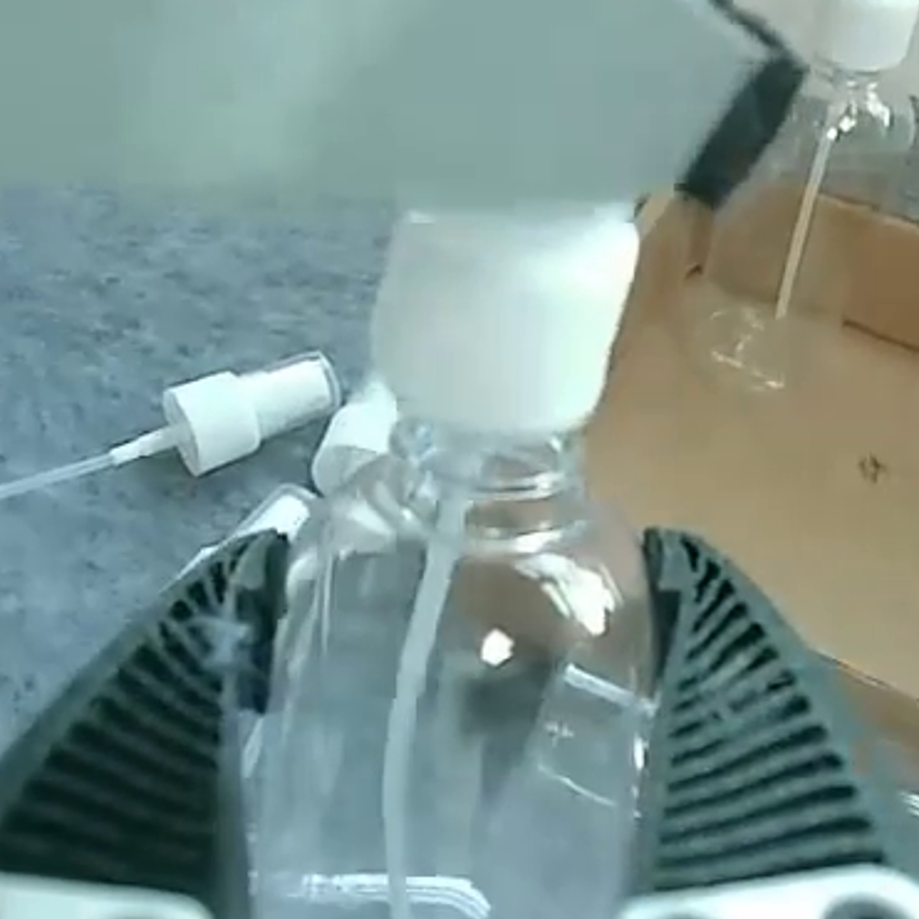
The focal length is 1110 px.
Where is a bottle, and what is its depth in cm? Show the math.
Pixel: (457, 727)
Endpoints: (291, 573), (642, 573)
Size in pixels = 642 - 291 = 351 px
True size ~ 3.5 cm
Distance = focal length * true size / size in pixels = 1110 * 3.5 / 351 = 11.1 cm
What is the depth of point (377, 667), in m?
0.105
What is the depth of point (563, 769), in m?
0.108
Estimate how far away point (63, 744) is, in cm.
8.5
